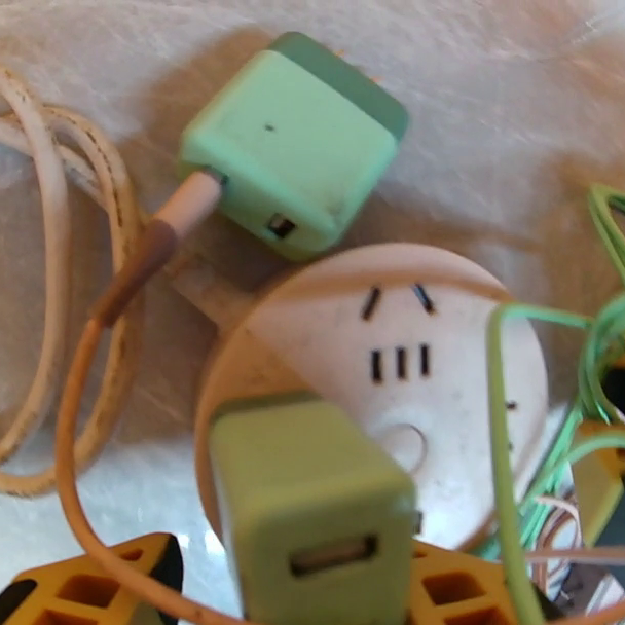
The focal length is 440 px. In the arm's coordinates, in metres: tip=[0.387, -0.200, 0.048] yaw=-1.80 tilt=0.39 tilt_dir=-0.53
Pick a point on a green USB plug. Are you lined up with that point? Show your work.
Green USB plug: pixel (315, 515)
Where the gripper would land: (256, 479)
Gap right in the picture ≈ -0.002 m
Gap up in the picture ≈ 0.029 m (as if seen from straight overhead; perspective puts the point's pixel below the landing spot)
Picture right, in the arm's axes = (cos(yaw), sin(yaw)) = (cos(-1.80), sin(-1.80)) = (-0.227, -0.974)
Picture up, in the arm's axes = (-sin(yaw), cos(yaw)) = (0.974, -0.227)
Move = gap right · picture right + gap up · picture up = -0.002 · (-0.227, -0.974) + 0.029 · (0.974, -0.227) = (0.029, -0.005) m
Target = tip + move = (0.387, -0.200) + (0.029, -0.005) = (0.416, -0.205) m
Distance to move = √(0.029² + (-0.005)²) = 0.029 m
Lined up (within 0.02 m)? 0.029 ≥ 0.02, so no
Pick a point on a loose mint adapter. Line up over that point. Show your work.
Loose mint adapter: pixel (293, 153)
Where the gripper would land: (256, 479)
Gap right in the picture ≈ 0.004 m
Gap up in the picture ≈ 0.086 m
Picture right, in the arm's axes = (cos(yaw), sin(yaw)) = (cos(-1.80), sin(-1.80)) = (-0.227, -0.974)
Picture up, in the arm's axes = (-sin(yaw), cos(yaw)) = (0.974, -0.227)
Move = gap right · picture right + gap up · picture up = 0.004 · (-0.227, -0.974) + 0.086 · (0.974, -0.227) = (0.083, -0.023) m
Target = tip + move = (0.387, -0.200) + (0.083, -0.023) = (0.470, -0.223) m
Distance to move = √(0.083² + (-0.023)²) = 0.086 m
Lined up before moving (within 0.02 m)? 0.086 ≥ 0.02, so no
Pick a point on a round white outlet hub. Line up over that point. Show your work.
Round white outlet hub: pixel (426, 361)
Where the gripper would land: (256, 479)
Gap right in the picture ≈ 0.037 m
Gap up in the picture ≈ 0.040 m
Picture right, in the arm's axes = (cos(yaw), sin(yaw)) = (cos(-1.80), sin(-1.80)) = (-0.227, -0.974)
Picture up, in the arm's axes = (-sin(yaw), cos(yaw)) = (0.974, -0.227)
Move = gap right · picture right + gap up · picture up = 0.037 · (-0.227, -0.974) + 0.040 · (0.974, -0.227) = (0.031, -0.045) m
Target = tip + move = (0.387, -0.200) + (0.031, -0.045) = (0.418, -0.245) m
Distance to move = √(0.031² + (-0.045)²) = 0.055 m
Lined up before moving (within 0.02 m)? 0.055 ≥ 0.02, so no
